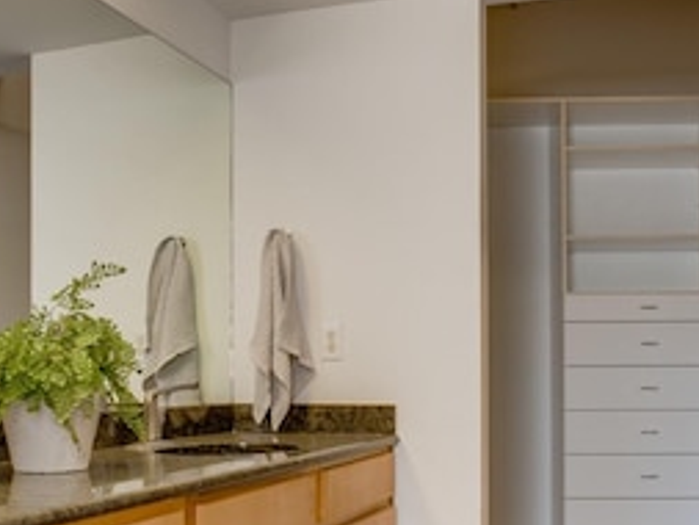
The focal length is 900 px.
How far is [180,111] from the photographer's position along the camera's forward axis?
9.40 ft

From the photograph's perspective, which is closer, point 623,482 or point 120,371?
point 120,371

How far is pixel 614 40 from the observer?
471 centimetres

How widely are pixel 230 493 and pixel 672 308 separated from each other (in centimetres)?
286

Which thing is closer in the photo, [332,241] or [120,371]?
[120,371]

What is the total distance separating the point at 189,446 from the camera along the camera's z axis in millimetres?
2472

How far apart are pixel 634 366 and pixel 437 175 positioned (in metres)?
1.75

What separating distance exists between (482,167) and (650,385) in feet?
5.73

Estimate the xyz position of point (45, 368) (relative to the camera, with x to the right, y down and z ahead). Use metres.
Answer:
(-0.56, 0.20, 1.65)

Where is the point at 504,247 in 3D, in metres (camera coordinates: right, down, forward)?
(0.78, -0.06, 4.56)

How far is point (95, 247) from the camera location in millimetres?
2447

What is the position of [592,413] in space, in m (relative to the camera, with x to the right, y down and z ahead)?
(1.10, 0.69, 4.00)

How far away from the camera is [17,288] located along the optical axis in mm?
2132

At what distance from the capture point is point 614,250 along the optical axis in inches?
174

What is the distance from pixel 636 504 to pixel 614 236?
1.23 m

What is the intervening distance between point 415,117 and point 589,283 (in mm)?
1955

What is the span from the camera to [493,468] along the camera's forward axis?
441 centimetres

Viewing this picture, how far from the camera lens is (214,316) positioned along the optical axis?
9.66ft

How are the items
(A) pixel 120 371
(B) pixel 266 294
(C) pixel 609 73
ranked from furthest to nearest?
(C) pixel 609 73
(B) pixel 266 294
(A) pixel 120 371

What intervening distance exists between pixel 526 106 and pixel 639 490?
182 cm

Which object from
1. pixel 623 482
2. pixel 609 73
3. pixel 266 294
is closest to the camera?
pixel 266 294

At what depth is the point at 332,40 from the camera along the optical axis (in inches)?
117
